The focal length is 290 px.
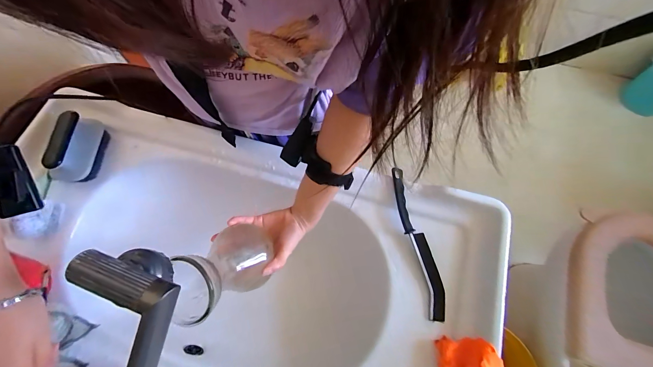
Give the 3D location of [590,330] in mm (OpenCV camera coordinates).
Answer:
(699, 388, 769)

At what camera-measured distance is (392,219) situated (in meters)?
0.462

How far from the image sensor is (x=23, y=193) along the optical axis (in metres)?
0.287

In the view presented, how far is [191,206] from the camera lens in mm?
551

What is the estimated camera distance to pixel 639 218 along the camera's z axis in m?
0.874

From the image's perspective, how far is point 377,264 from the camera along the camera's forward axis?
1.468ft

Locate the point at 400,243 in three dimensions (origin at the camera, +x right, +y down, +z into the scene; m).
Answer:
(0.115, 0.093, 0.450)

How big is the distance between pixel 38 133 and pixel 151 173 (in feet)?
0.562

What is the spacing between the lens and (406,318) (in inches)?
16.55

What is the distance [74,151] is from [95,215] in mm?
109

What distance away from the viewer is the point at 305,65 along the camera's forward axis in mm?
242

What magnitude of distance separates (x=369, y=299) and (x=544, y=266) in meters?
0.757

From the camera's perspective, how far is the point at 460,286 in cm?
43.0

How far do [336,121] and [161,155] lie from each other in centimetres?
37.3

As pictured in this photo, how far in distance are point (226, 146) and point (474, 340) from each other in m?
0.475

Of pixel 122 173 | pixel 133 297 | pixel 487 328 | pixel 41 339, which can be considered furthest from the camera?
pixel 122 173

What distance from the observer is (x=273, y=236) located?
16.48 inches

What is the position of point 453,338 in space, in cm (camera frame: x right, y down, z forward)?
(17.4, 21.2, 39.7)

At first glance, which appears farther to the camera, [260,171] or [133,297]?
[260,171]

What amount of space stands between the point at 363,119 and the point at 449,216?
0.251 m

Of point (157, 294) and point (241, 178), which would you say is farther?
point (241, 178)

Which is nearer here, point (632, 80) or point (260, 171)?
point (260, 171)

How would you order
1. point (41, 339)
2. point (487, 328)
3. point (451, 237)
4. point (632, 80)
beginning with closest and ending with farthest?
point (41, 339)
point (487, 328)
point (451, 237)
point (632, 80)
